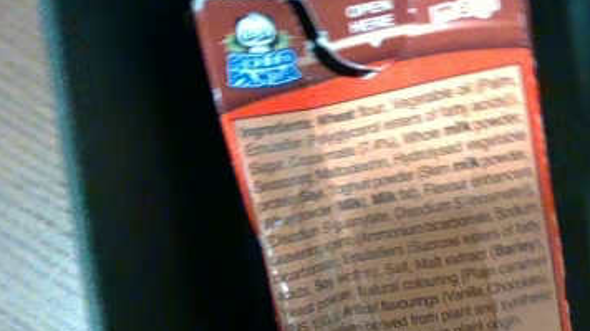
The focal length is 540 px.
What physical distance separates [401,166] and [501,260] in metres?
0.03

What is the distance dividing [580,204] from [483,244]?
59 millimetres

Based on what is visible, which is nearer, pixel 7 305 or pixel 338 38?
pixel 338 38

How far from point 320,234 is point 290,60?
0.102 feet

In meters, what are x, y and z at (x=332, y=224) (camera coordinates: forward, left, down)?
(0.095, -0.007, 0.010)

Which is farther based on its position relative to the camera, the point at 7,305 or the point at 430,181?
the point at 7,305

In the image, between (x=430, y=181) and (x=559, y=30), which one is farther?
(x=559, y=30)

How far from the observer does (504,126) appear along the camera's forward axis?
9.3 cm

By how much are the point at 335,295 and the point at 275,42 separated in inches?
1.80

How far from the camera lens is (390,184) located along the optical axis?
0.307 feet

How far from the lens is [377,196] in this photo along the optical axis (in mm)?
94

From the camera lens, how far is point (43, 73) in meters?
0.16

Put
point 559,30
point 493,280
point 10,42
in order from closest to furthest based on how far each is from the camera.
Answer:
point 493,280 → point 559,30 → point 10,42

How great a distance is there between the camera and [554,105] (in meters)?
0.13

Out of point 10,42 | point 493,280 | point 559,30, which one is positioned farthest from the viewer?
point 10,42

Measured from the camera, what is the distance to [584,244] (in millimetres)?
135

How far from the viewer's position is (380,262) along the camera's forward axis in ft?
0.31

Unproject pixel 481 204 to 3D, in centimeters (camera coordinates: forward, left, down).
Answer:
(9.3, -3.3, 0.7)

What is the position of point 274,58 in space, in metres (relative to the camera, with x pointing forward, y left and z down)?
(0.097, 0.003, -0.019)

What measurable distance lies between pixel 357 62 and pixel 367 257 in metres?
0.03

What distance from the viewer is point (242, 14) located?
0.10 m

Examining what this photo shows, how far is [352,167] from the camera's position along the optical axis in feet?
0.31

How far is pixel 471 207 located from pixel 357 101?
2.8cm
